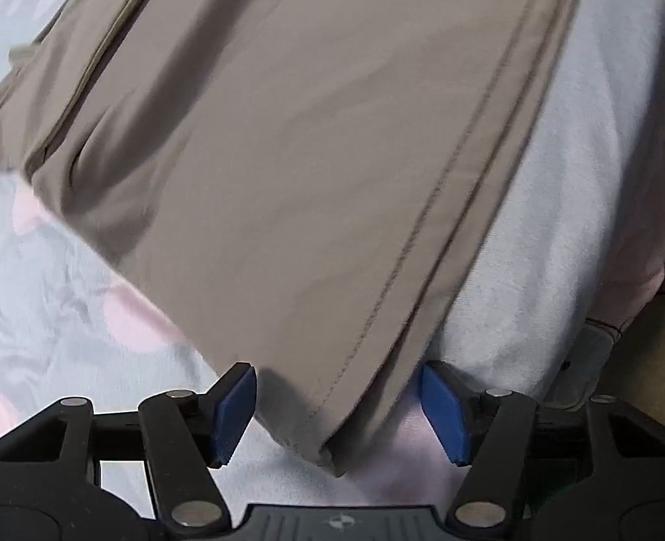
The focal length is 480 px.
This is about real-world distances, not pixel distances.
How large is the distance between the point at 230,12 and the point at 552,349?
22.9 centimetres

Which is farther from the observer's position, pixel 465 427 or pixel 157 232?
pixel 157 232

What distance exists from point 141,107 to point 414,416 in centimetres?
18.3

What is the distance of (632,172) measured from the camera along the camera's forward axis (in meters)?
0.157

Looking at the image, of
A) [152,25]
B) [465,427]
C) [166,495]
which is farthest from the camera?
[152,25]

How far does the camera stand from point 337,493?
0.517ft

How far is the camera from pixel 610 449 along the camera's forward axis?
7.0 cm

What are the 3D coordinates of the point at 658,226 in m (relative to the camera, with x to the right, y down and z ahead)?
(0.230, -0.030, 0.283)

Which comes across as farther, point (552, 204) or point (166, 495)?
point (552, 204)

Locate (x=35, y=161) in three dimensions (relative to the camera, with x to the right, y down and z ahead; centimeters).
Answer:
(-19.2, -6.9, 26.4)

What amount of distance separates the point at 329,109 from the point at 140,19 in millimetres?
184

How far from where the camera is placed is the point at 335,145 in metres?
0.187

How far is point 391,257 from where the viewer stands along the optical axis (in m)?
0.166

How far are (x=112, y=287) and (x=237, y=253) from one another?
0.081 m

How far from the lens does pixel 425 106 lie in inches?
6.93

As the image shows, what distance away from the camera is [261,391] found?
0.171m

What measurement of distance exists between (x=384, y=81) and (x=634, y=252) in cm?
21.2

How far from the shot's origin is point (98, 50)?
0.274 meters

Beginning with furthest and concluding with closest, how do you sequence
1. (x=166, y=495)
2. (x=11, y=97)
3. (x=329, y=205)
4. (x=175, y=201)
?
(x=11, y=97) → (x=175, y=201) → (x=329, y=205) → (x=166, y=495)

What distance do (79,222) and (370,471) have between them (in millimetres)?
164

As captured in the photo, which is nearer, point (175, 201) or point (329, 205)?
point (329, 205)

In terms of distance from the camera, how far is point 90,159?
0.662 ft

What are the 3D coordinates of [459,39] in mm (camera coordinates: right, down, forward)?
(52, -95, 177)
